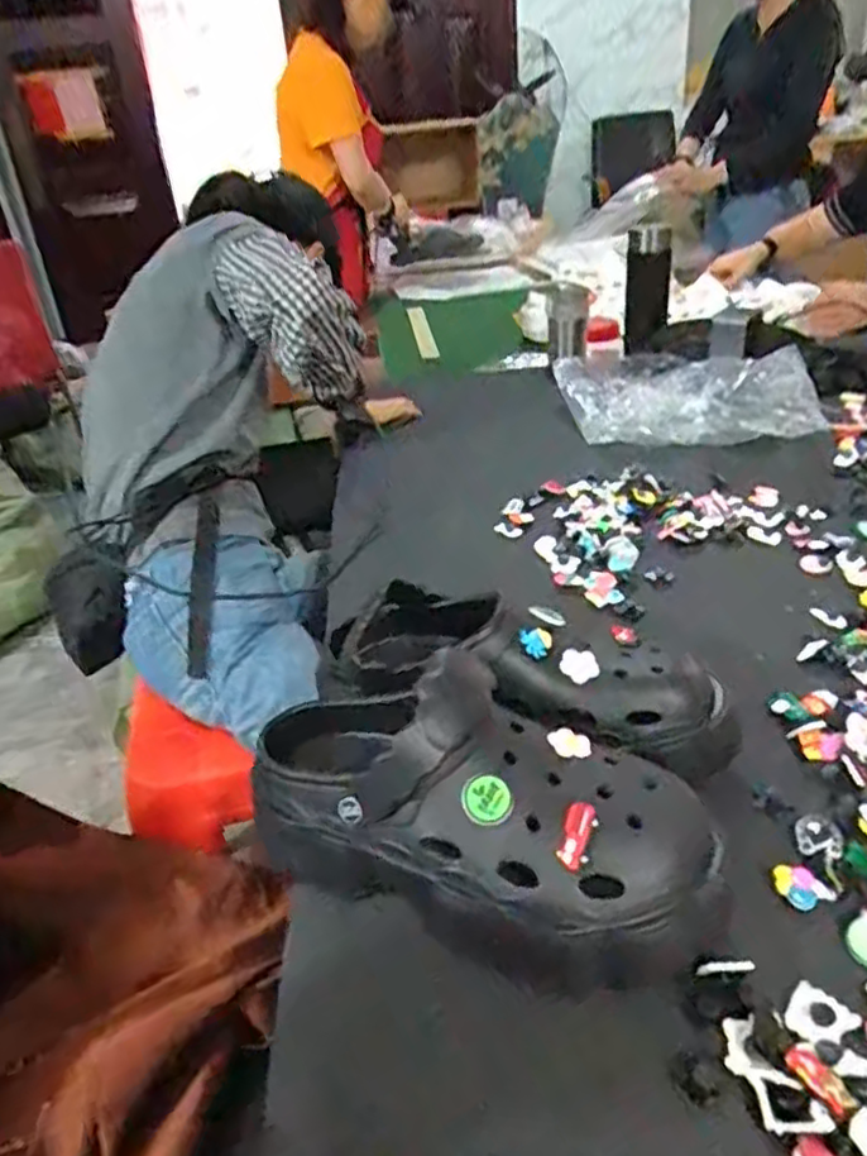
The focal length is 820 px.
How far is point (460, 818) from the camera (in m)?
0.393
